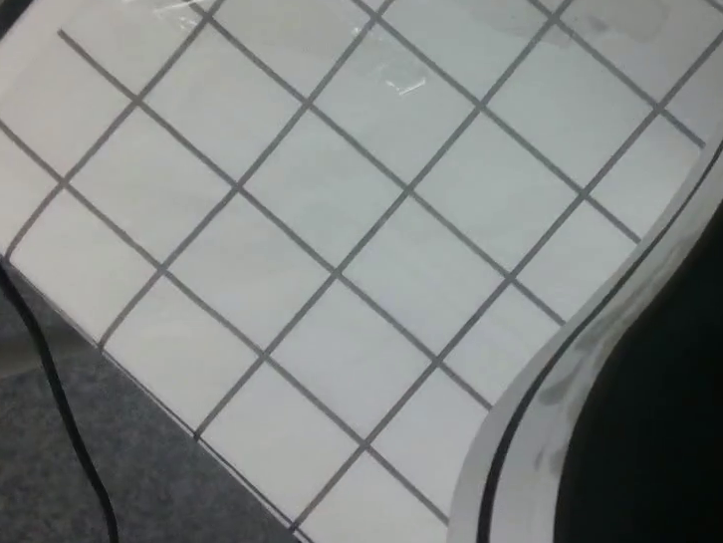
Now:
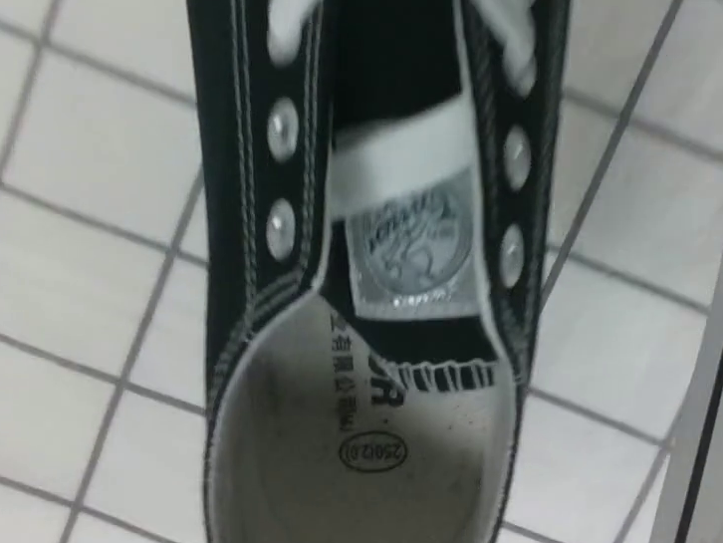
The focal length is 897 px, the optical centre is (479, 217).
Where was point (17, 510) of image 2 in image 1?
[321, 438]
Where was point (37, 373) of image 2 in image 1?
[379, 341]
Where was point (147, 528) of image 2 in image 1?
[410, 486]
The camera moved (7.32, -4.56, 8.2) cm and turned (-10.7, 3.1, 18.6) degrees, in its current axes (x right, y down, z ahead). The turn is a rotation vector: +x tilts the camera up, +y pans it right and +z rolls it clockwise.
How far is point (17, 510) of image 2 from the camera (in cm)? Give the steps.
In image 1: (321, 438)
Lens distortion: small
Without the rotation = (321, 438) rotated by (10.7, -3.1, -18.6) degrees = (328, 315)
Parallax in x = 328 − 17 = 311 px
Pixels from centre = 328 − 479 = -151 px
Depth = (focal length × move right − pixels from centre × move ahead) ÷ parallax = (897 × 7.32 − (-151) × 8.2) ÷ 311 = (6566.04 − (-1238.2)) ÷ 311 = 7804.24 ÷ 311 = 25.1 cm
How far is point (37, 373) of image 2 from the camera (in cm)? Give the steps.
In image 1: (379, 341)
Lens distortion: small
Without the rotation = (379, 341) rotated by (10.7, -3.1, -18.6) degrees = (349, 209)
Parallax in x = 349 − 37 = 312 px
Pixels from centre = 349 − 479 = -130 px
Depth = (focal length × move right − pixels from centre × move ahead) ÷ parallax = (897 × 7.32 − (-130) × 8.2) ÷ 312 = (6566.04 − (-1066)) ÷ 312 = 7632.04 ÷ 312 = 24.5 cm
